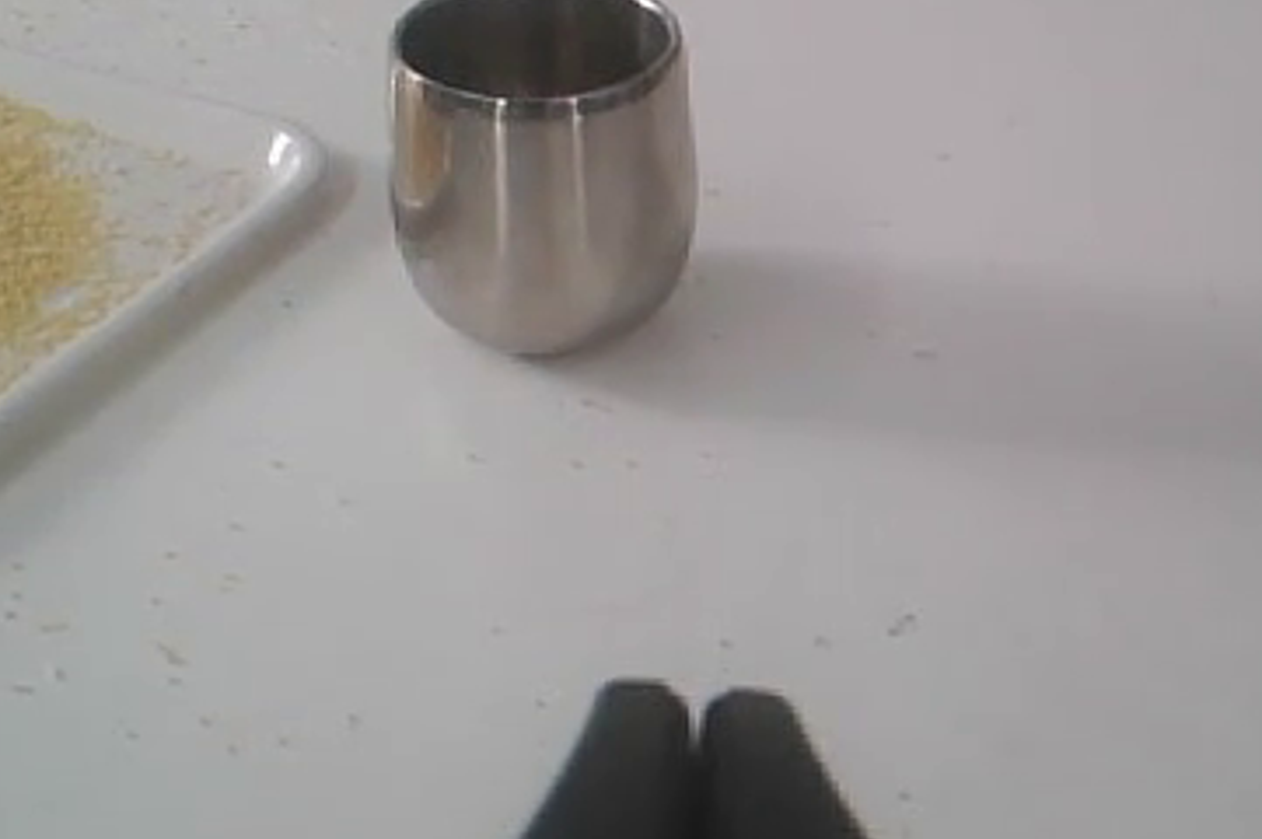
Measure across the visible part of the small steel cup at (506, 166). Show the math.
True size ≈ 7.9 cm
Opposite edges: (393, 166), (693, 166)
Apparent size = 693 − 393 = 300 px
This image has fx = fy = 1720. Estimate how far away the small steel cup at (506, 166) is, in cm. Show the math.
Distance = focal length × true size ÷ apparent size = 1720 × 7.9 ÷ 300 = 45.3 cm
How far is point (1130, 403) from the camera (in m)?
0.44
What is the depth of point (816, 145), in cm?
56.1
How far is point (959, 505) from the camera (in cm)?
41.2
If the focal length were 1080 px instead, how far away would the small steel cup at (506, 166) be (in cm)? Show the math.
Distance = focal length × true size ÷ apparent size = 1080 × 7.9 ÷ 300 = 28.4 cm
